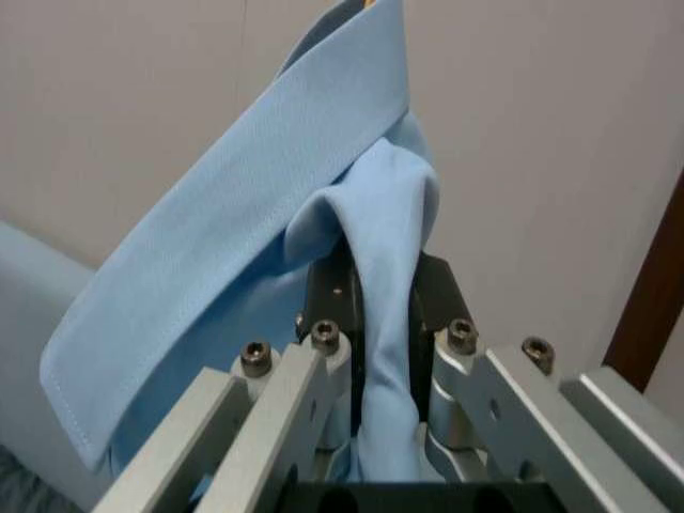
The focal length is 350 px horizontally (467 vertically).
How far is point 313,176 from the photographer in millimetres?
129

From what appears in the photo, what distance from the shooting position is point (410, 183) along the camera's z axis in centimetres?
12.4

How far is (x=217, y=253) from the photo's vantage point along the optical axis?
0.127 m

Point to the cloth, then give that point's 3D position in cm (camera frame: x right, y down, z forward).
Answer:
[235,245], at (-3.8, -0.4, 12.8)

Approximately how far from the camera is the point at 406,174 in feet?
0.414

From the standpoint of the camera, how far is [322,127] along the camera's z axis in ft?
0.417

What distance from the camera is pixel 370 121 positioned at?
0.132m

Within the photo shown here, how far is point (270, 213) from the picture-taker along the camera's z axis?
129 millimetres

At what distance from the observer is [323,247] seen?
0.132 meters

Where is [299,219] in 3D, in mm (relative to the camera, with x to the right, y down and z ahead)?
(-14, -11, 126)

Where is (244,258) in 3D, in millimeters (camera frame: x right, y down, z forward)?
(-35, 0, 127)
